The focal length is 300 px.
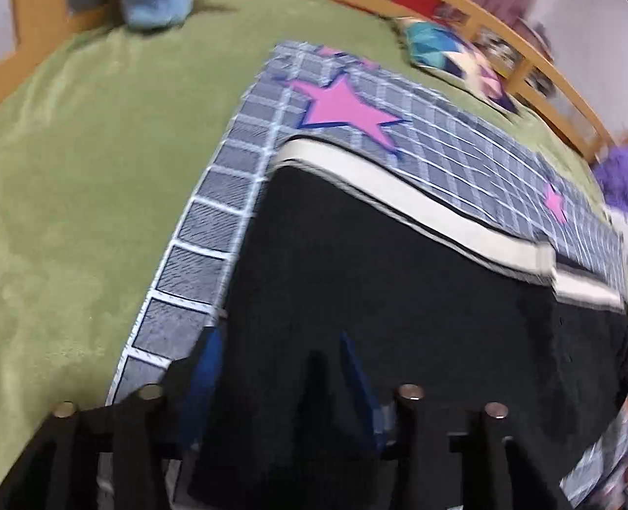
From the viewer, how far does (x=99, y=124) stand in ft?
0.692

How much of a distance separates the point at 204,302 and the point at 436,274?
0.526ft

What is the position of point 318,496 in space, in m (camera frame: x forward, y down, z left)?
(0.108, 0.112, -0.006)

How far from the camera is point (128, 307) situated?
145mm

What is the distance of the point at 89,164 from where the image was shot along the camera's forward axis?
186 millimetres

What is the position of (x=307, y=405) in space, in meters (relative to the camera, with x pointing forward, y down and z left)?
(0.132, 0.072, 0.002)

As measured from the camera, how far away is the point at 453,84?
23.66 inches

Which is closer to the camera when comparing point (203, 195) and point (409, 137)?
point (203, 195)

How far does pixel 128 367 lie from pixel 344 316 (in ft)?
0.400

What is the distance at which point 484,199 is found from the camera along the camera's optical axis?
338 millimetres

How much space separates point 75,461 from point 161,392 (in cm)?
3.3

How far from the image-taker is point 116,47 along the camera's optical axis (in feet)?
0.959

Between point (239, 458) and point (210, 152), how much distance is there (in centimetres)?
22.2

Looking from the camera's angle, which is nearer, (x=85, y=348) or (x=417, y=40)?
(x=85, y=348)

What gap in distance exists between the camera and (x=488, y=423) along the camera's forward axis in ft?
0.210

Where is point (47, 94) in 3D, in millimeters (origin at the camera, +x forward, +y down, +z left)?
(208, -193, 301)

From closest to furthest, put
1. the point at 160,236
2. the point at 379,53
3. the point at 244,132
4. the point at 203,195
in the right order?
the point at 160,236, the point at 203,195, the point at 244,132, the point at 379,53

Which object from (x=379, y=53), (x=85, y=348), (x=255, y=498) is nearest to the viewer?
(x=255, y=498)

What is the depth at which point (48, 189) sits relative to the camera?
0.160 metres

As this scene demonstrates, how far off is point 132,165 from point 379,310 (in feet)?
0.693

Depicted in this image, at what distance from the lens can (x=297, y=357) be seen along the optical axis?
14.4cm

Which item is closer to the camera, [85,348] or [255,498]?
[255,498]

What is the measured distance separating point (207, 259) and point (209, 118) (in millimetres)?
159
